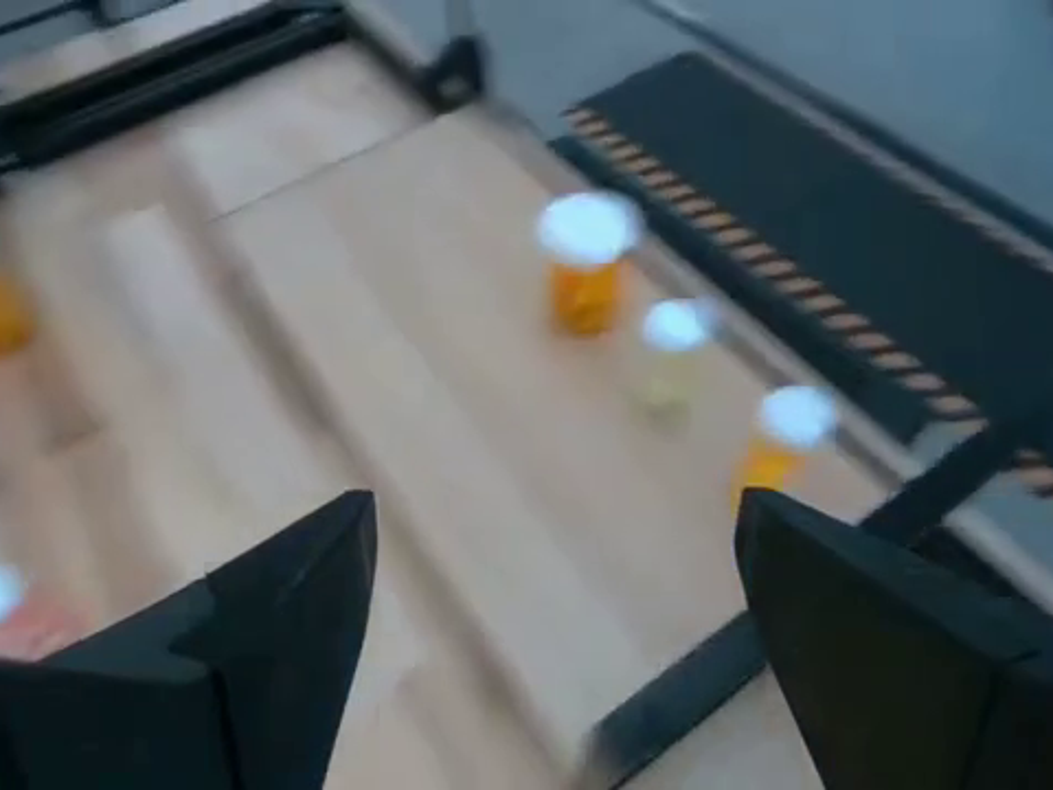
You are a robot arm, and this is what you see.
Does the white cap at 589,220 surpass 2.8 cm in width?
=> Yes.
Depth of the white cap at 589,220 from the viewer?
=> 34.9 cm.
